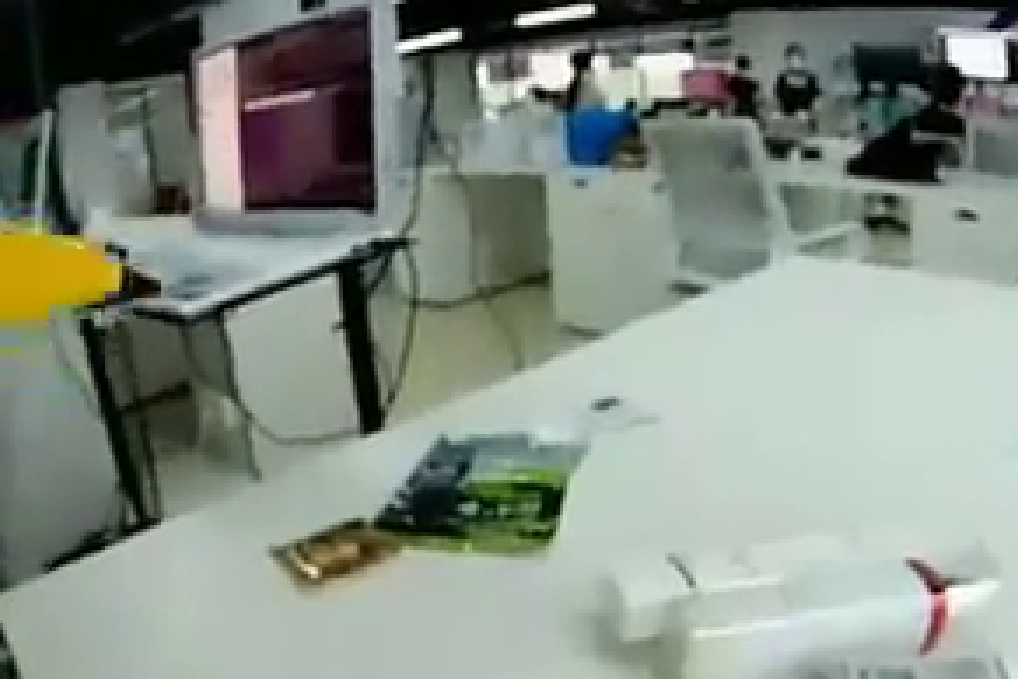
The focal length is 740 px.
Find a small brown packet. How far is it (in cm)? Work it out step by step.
Pixel: (351, 547)
Edge pixels: (287, 570), (383, 535)
Size in the image = sqrt((383 - 287)^2 + (570 - 535)^2) = 102 px
True size ≈ 6.1 cm
Depth = focal length * true size / size in the image = 740 * 6.1 / 102 = 44.3 cm
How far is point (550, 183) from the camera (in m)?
2.982
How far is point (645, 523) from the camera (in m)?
0.421
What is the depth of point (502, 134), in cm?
335.7
